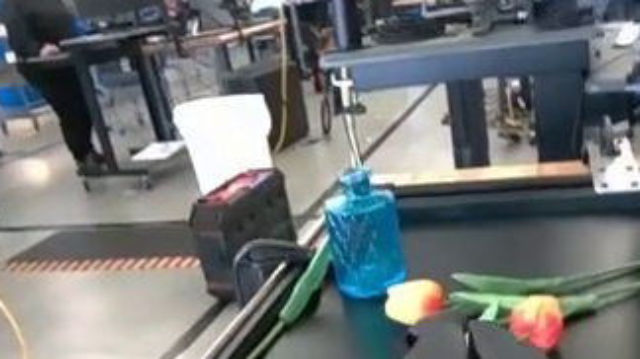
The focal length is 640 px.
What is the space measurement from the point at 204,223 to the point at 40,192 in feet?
8.761

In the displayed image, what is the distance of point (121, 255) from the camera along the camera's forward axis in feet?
10.376

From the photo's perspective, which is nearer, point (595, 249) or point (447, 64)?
point (595, 249)

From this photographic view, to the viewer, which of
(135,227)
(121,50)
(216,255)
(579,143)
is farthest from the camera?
(121,50)

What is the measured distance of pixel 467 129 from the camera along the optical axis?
2.321 m

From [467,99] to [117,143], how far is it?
2924 mm

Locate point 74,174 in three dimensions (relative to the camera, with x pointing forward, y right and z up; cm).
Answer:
(493.5, -175.6, 2.3)

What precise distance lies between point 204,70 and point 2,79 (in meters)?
2.111

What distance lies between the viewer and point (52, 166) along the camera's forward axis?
5277 millimetres

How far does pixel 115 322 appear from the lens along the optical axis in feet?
8.259

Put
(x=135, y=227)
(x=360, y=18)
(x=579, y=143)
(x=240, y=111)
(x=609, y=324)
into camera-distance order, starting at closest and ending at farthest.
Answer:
(x=609, y=324) → (x=579, y=143) → (x=360, y=18) → (x=240, y=111) → (x=135, y=227)

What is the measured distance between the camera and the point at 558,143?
3.393 feet

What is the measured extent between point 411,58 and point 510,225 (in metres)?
0.456

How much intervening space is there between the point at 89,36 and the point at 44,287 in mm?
1612

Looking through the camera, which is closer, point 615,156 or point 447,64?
point 615,156

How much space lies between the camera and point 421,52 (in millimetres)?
1023

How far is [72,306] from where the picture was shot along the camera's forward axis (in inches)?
107.83

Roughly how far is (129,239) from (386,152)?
143.9 centimetres

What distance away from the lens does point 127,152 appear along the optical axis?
4.384m

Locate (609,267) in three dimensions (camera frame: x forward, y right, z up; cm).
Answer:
(51.6, 24.8, -7.4)

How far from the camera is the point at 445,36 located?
1.070m

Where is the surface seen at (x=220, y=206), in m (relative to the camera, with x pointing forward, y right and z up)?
(2.337, -0.343, -0.098)

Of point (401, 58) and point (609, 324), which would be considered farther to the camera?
point (401, 58)
